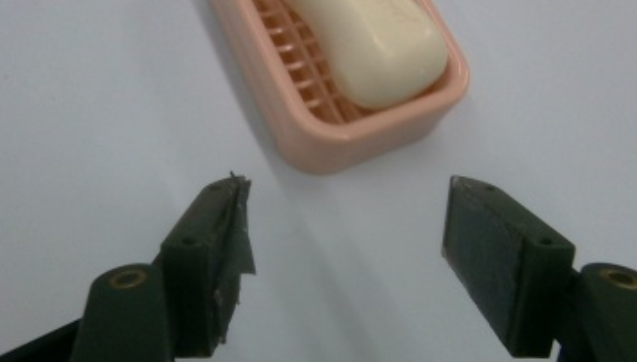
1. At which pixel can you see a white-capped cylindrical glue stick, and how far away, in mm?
Not in this picture.
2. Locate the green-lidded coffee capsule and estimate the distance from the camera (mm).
Green-lidded coffee capsule not visible.
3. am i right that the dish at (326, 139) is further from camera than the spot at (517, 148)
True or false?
False.
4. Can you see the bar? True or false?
True.
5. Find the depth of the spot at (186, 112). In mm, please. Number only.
168
